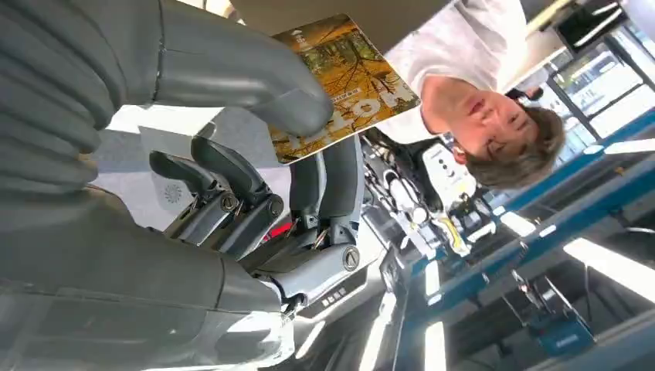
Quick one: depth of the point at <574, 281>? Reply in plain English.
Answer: The camera is separated from the point at <574, 281> by 2974 millimeters.
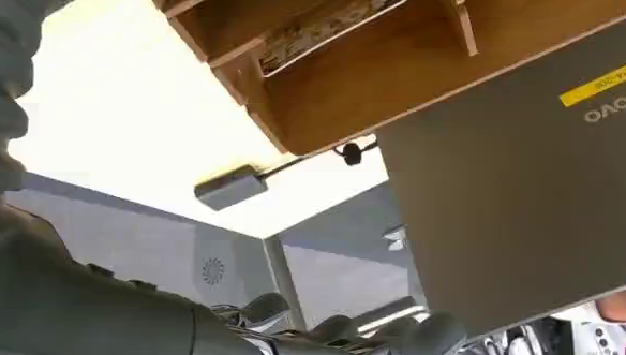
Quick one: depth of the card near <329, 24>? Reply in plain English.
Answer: The camera is separated from the card near <329, 24> by 166 millimeters.
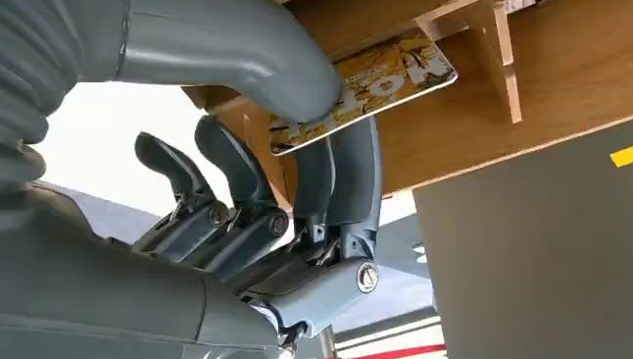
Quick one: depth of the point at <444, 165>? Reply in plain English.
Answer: The camera is separated from the point at <444, 165> by 164 millimeters.
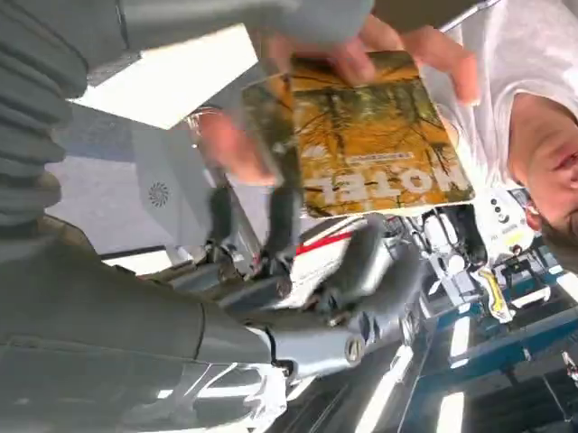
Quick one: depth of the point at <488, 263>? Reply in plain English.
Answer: The camera is separated from the point at <488, 263> by 1770 millimeters.
